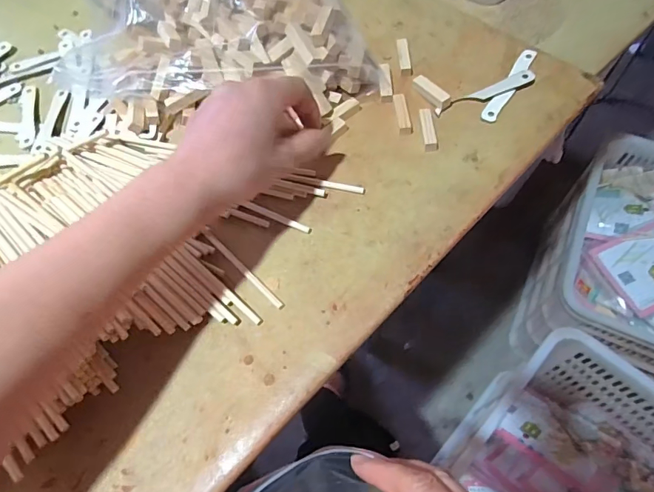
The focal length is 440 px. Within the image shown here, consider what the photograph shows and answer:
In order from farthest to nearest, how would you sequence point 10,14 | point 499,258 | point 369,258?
point 499,258
point 10,14
point 369,258

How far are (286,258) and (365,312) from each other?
7.6 centimetres

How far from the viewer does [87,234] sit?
0.235 meters

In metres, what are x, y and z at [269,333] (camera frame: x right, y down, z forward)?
(-0.041, 0.063, 0.318)

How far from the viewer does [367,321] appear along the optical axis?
0.313 m

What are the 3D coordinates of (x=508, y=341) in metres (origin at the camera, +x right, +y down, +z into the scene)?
(0.423, 0.223, 1.037)

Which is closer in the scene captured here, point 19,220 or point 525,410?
point 19,220

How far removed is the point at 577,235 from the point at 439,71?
53.7 centimetres

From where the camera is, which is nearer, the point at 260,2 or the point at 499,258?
the point at 260,2

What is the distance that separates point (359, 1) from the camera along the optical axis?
18.39 inches

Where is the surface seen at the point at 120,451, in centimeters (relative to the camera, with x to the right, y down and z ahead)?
(-13.6, 13.5, 29.3)

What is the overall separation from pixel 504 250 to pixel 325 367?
86.7cm

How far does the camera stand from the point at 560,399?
88.5 centimetres

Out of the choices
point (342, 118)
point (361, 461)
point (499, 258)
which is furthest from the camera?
point (499, 258)

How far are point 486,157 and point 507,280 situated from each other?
0.765 m

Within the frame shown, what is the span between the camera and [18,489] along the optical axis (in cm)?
28.4

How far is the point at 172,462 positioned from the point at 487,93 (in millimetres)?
380

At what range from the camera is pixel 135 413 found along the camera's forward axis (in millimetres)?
304

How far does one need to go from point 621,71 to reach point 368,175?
1.152 meters

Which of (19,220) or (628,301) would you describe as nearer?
(19,220)

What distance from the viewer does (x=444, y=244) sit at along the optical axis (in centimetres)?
33.7

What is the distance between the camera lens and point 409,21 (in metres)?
0.447

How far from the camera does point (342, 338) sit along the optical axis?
0.309 meters
